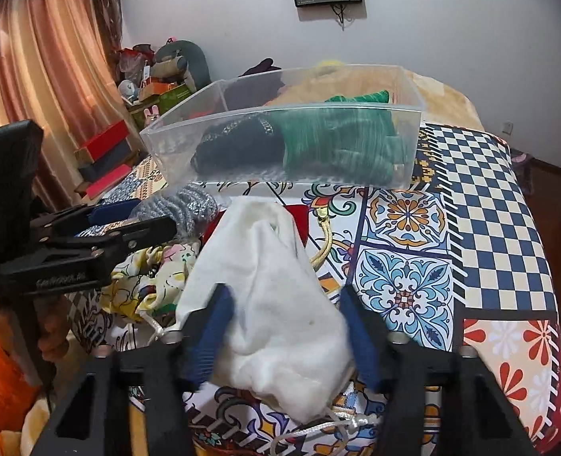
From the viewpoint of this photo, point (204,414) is 9.8 centimeters away.
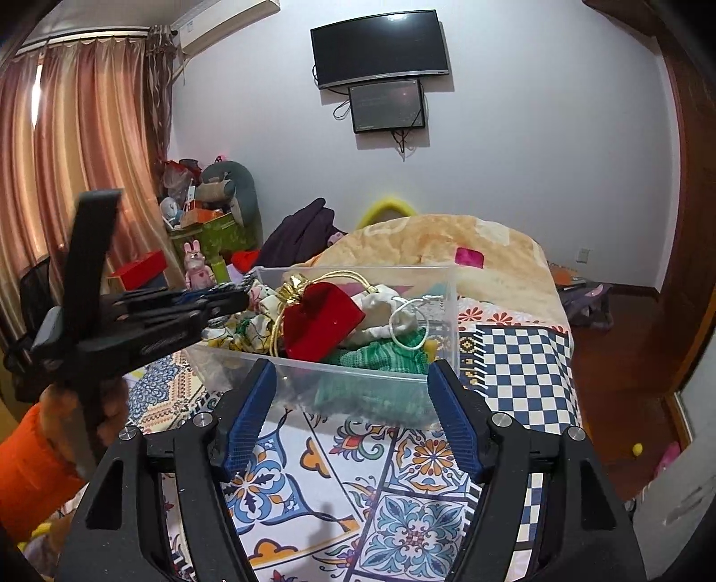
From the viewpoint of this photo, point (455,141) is 124.7 centimeters away.
